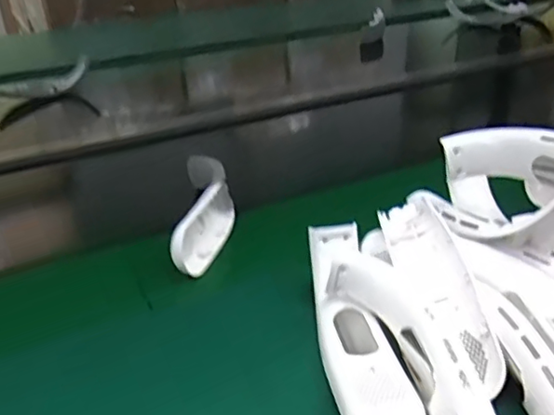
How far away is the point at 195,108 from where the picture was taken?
7.169 feet

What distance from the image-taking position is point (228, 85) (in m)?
2.062

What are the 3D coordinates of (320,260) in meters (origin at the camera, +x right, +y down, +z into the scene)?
(0.037, 0.045, 0.515)

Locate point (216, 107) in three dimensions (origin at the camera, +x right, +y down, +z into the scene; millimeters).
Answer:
(-222, -367, 2240)

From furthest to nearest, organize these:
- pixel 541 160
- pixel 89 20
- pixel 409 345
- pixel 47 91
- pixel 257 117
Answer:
pixel 257 117, pixel 89 20, pixel 47 91, pixel 541 160, pixel 409 345

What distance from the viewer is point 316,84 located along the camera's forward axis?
2.158 m

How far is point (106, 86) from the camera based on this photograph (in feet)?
6.168

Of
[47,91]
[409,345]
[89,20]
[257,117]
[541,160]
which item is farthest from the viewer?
[257,117]

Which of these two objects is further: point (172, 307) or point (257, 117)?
point (257, 117)

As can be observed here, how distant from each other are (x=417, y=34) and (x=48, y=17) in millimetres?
1093

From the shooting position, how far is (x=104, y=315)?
1.819 ft

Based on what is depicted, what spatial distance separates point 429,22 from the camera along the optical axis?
183.5 centimetres

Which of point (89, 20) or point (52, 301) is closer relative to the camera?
point (52, 301)

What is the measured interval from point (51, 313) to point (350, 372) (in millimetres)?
309

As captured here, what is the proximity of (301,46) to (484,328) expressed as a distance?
5.760 feet

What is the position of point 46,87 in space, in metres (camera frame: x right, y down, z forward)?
(-0.410, -0.213, 1.090)

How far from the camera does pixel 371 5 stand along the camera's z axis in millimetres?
2136

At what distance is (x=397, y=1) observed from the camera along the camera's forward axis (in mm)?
1856

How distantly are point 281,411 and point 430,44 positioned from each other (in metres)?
1.676

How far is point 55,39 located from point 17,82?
0.673 metres

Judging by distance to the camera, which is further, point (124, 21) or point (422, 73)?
point (422, 73)

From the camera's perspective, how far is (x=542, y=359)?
38.1cm

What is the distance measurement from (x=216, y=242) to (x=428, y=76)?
1604mm
